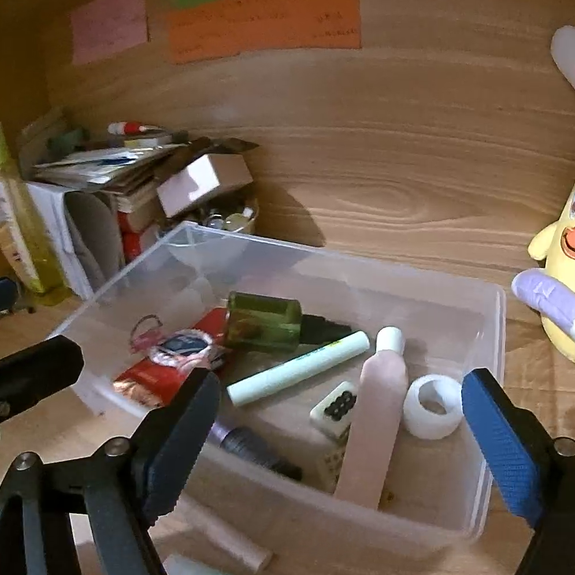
Question: Looking through the back of a transparency of this image, is the dark green bottle at pixel <259, 324> on the left or right of the tape roll?
Answer: Right.

Question: The tape roll would vanish from the frame earliest under a pan in which direction, left or right?
Answer: Left.

